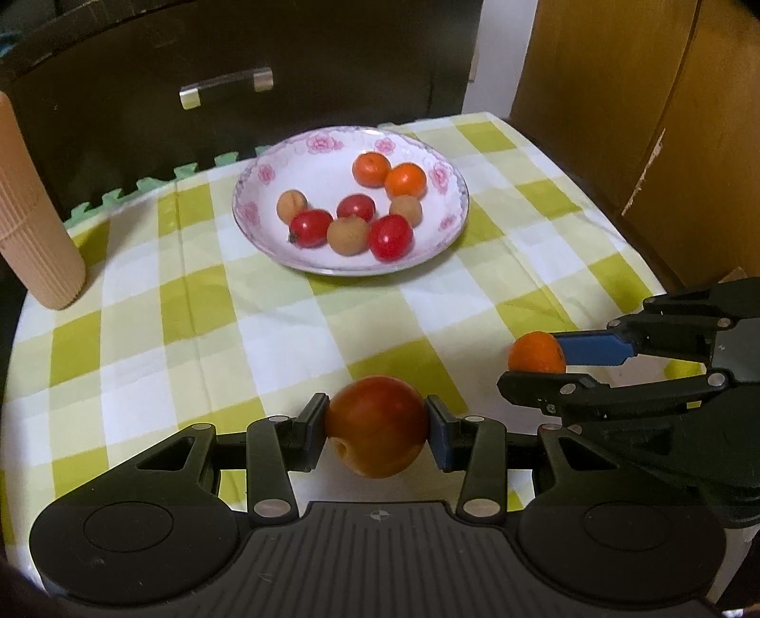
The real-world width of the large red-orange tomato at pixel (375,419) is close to 3.9 centimeters.
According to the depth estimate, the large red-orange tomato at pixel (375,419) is 12.4 centimeters from the camera.
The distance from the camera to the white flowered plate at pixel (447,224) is 25.8 centimeters.
